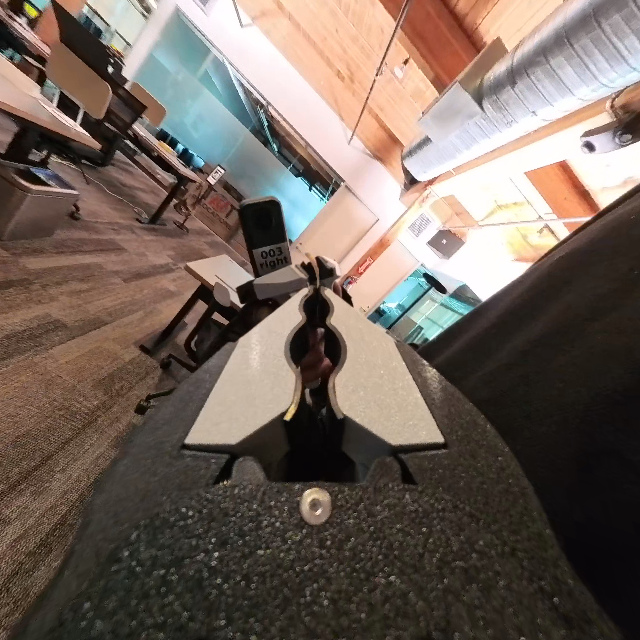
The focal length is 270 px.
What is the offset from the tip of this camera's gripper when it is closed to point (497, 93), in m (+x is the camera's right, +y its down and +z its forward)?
(1.072, -1.355, 1.469)

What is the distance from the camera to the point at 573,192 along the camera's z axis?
2.770m

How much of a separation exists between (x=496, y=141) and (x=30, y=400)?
10.000 ft

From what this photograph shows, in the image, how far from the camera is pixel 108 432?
3.904ft

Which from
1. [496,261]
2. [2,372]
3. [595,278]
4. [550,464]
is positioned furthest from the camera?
[496,261]

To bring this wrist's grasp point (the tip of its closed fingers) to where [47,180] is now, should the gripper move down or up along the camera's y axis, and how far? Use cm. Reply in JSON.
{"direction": "up", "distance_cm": 84.5}

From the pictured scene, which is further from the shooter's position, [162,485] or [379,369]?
[379,369]

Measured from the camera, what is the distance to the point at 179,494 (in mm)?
55

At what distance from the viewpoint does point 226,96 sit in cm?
473.3

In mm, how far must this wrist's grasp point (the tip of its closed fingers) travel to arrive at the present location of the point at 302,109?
5798

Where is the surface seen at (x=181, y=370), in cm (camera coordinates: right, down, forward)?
(-93.5, 33.8, 180.8)

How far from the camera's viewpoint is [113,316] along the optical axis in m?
1.742

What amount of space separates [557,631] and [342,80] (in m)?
5.867

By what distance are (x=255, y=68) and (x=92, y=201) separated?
3658 millimetres

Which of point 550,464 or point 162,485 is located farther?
point 550,464

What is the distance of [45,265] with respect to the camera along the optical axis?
65.08 inches

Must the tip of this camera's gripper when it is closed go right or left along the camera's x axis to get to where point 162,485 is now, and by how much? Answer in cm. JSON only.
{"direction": "left", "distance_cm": 3.3}

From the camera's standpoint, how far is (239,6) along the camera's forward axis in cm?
420.8

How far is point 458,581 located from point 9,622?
126.6cm

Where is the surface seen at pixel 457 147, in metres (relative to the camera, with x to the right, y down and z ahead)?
(1.163, -1.453, 2.266)

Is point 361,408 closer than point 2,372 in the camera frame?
Yes

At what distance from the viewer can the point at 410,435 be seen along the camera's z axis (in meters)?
0.066

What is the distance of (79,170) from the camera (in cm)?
307.5

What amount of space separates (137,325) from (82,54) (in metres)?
1.622

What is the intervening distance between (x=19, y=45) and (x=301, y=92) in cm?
349.4

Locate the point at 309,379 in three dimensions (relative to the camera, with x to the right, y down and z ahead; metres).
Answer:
(-0.011, 0.058, 0.262)

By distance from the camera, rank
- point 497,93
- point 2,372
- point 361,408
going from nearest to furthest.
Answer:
point 361,408 < point 2,372 < point 497,93
